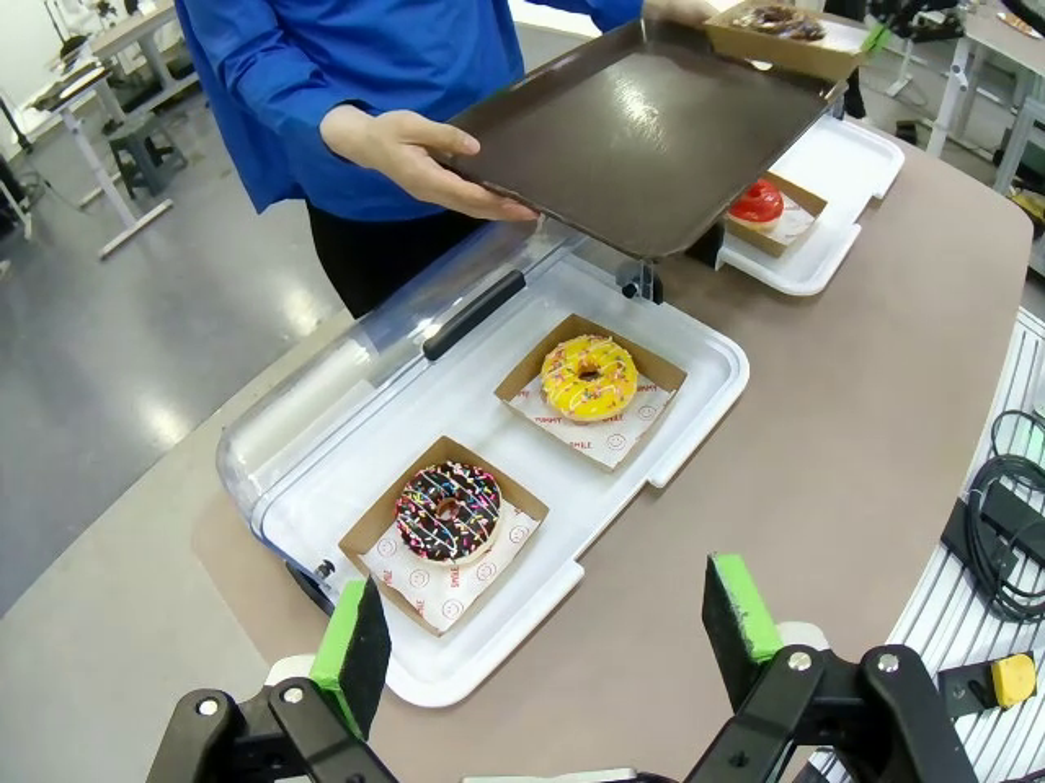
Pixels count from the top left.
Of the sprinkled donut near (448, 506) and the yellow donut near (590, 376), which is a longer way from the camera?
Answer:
the yellow donut
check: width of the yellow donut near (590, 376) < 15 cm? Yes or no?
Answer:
yes
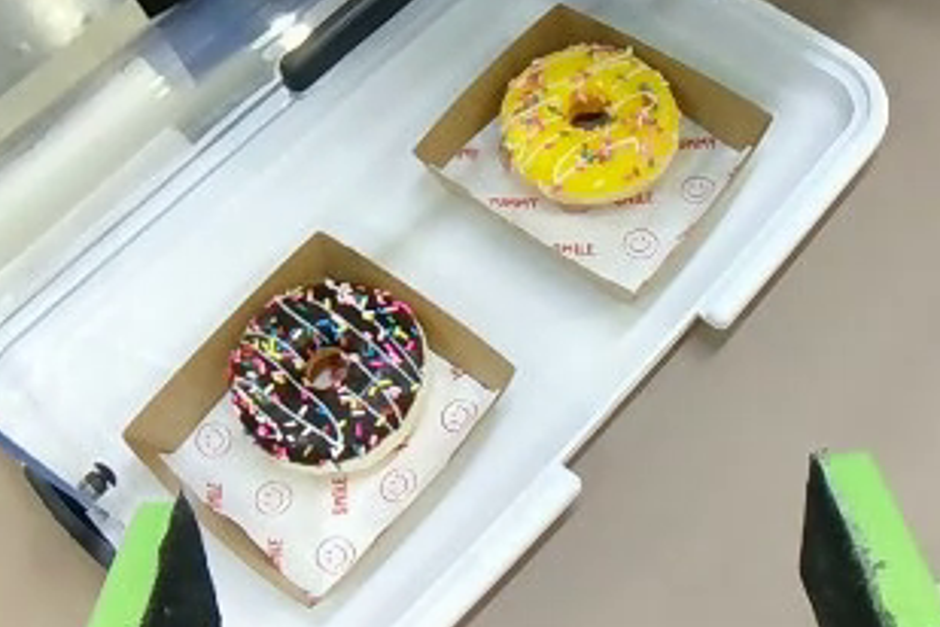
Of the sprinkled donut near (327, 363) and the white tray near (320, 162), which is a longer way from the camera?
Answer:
the white tray
